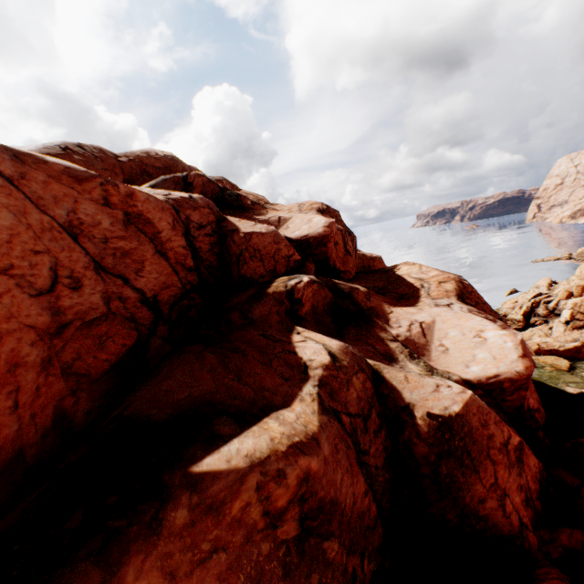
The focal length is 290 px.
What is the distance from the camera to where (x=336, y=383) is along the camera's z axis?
12055 millimetres

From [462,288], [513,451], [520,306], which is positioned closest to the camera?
[513,451]

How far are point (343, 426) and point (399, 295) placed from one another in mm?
14600

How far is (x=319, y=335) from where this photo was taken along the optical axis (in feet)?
48.2

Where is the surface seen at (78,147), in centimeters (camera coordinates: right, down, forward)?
(-1796, -1219, 2461)

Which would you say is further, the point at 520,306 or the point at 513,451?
the point at 520,306

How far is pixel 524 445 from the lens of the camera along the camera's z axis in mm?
14672

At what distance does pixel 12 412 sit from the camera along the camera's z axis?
27.0 ft

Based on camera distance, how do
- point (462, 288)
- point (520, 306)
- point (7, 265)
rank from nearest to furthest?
point (7, 265) → point (462, 288) → point (520, 306)

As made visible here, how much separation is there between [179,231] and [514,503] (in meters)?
21.6

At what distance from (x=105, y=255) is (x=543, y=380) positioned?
126ft

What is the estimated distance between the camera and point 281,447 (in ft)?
25.6

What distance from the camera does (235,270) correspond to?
20188 mm

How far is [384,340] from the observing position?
1730 cm

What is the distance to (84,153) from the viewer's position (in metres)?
24.1

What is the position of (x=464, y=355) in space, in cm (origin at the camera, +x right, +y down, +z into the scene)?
(982, 360, 1658)

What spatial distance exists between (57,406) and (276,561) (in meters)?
8.30

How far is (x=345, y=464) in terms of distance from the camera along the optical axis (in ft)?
31.0

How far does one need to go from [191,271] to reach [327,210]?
17.8 metres

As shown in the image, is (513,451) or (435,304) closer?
(513,451)

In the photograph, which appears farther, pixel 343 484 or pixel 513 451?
pixel 513 451

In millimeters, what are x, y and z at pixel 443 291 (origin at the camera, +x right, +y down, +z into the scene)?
(11422, -34, 21953)

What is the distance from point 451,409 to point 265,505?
30.2ft
